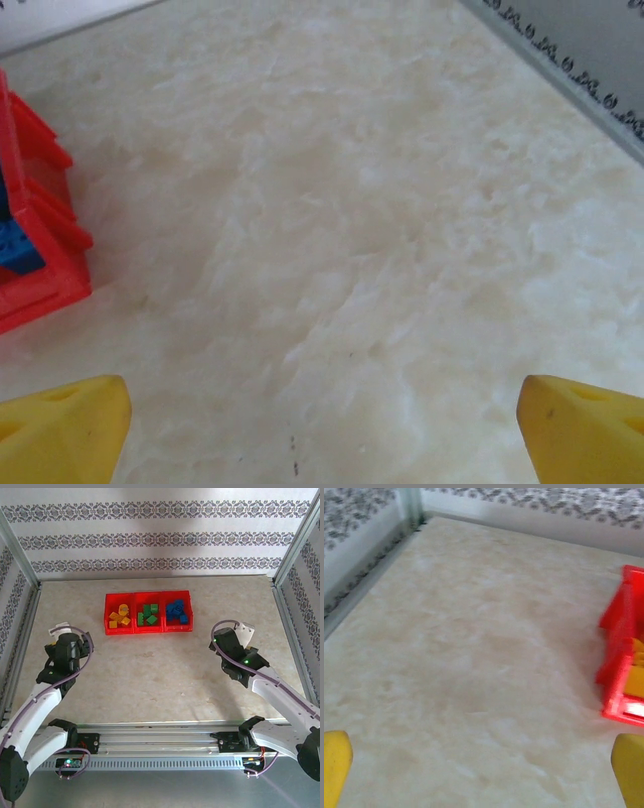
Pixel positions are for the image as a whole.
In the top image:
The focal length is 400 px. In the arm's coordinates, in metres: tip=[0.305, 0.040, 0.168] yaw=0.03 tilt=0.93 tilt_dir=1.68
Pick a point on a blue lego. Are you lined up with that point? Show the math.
Blue lego: at (15, 246)
Going straight down, the gripper lands at: (351, 429)
Offset right in the picture ≈ -0.220 m
Offset up in the picture ≈ 0.110 m
Picture right, in the arm's axes = (cos(yaw), sin(yaw)) = (cos(0.03), sin(0.03)) = (1.000, 0.030)
Picture up, in the arm's axes = (-sin(yaw), cos(yaw)) = (-0.030, 1.000)
Move = offset right · picture right + offset up · picture up = -0.220 · (1.000, 0.030) + 0.110 · (-0.030, 1.000) = (-0.223, 0.103) m
Target = tip + move = (0.305, 0.040) + (-0.223, 0.103) = (0.082, 0.143) m
Length of the move = √((-0.223)² + 0.103²) = 0.246 m
Lined up (within 0.02 m)? 0.246 ≥ 0.02, so no
